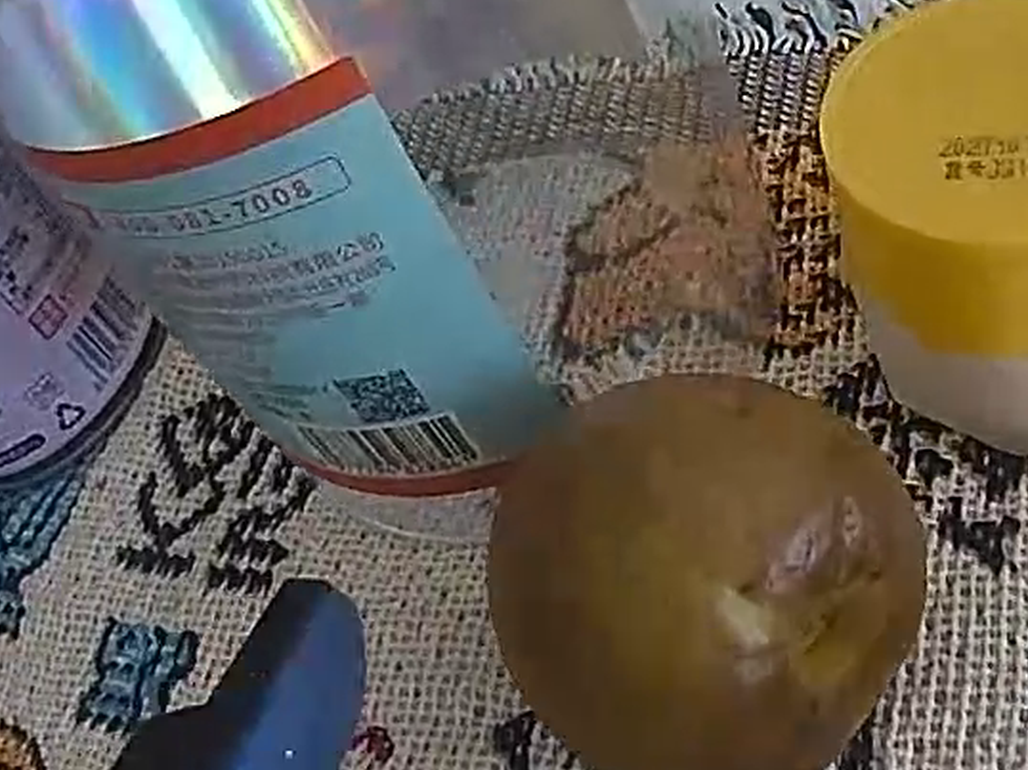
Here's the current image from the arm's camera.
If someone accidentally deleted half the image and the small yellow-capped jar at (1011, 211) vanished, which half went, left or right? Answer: Right
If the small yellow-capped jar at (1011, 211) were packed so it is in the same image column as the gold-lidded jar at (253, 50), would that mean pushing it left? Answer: Yes
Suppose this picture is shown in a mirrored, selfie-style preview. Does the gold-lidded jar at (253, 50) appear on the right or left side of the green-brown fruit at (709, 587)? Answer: Right
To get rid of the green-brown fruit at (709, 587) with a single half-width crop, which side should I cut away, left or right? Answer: Right
